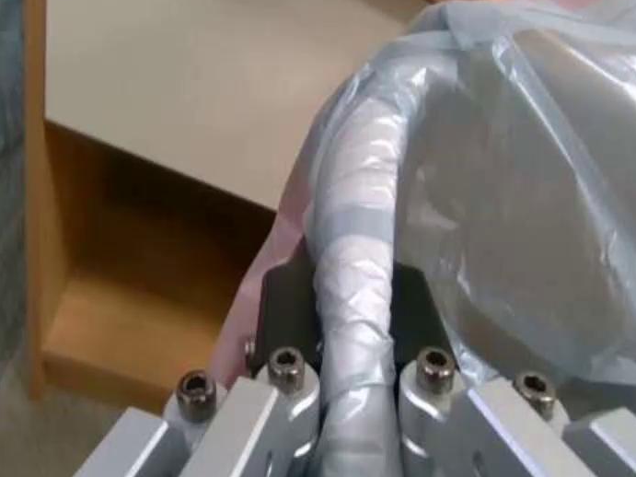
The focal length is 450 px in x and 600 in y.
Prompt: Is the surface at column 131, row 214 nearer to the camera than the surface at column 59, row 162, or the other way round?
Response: The nearer one is the surface at column 59, row 162.

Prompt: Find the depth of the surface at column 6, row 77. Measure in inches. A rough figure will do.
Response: The surface at column 6, row 77 sits about 24 inches away.

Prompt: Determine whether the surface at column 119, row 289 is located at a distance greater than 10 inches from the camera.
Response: Yes.

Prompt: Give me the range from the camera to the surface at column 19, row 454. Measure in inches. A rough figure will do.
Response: Looks like 16 inches.

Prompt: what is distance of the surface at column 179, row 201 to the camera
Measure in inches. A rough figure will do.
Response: 24 inches, roughly.

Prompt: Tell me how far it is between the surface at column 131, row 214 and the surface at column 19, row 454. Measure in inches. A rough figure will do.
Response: 9 inches

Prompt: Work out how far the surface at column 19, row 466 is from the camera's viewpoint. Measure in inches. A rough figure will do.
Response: The camera is 16 inches from the surface at column 19, row 466.

